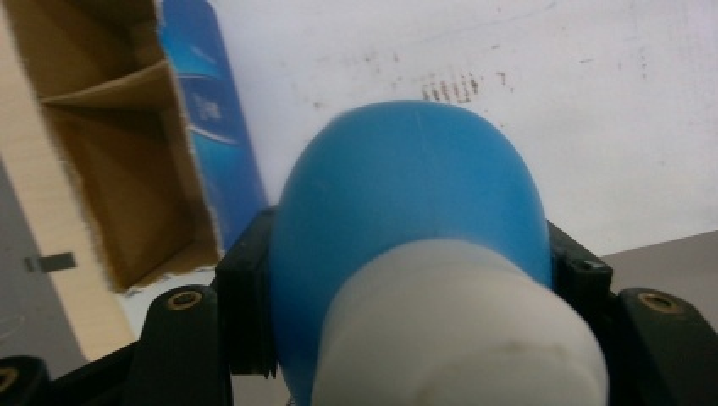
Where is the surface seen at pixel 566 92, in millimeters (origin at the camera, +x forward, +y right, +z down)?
(421, 239, -128)

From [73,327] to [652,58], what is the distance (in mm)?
793

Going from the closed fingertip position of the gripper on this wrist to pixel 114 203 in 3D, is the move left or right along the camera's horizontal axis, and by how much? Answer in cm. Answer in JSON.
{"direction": "left", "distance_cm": 21.7}

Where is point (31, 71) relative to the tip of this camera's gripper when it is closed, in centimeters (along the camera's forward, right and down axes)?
(14.4, -24.0, -10.0)

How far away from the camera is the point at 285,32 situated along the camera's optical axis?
40.6 cm

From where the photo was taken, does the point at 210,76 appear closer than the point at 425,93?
Yes

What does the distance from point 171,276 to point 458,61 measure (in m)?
0.37

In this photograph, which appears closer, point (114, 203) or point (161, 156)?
point (114, 203)

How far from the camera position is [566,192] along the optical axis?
442 mm

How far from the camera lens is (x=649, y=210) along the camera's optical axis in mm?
447

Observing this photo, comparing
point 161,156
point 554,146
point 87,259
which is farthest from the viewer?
point 87,259

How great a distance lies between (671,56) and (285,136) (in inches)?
17.72

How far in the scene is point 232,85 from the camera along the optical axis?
40.2 cm

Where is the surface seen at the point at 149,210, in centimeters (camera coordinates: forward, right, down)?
(35.6, -20.4, 0.7)

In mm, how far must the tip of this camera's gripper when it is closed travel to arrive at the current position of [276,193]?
342

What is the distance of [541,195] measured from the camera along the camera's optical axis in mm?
442

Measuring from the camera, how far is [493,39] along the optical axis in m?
0.41

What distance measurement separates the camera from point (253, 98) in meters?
0.42

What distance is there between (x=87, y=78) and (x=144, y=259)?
0.539ft

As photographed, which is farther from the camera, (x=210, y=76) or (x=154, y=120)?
(x=154, y=120)

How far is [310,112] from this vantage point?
1.382ft

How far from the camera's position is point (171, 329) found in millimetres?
62

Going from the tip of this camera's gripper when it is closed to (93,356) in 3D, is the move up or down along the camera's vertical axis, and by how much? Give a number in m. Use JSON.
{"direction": "down", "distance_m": 0.200}

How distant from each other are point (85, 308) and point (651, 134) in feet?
2.44

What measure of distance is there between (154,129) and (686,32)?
0.60 metres

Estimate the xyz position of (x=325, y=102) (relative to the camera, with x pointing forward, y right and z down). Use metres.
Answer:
(0.419, -0.038, -0.115)

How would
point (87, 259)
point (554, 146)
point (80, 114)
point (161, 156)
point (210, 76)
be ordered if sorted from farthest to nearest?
point (87, 259) > point (554, 146) > point (161, 156) > point (210, 76) > point (80, 114)
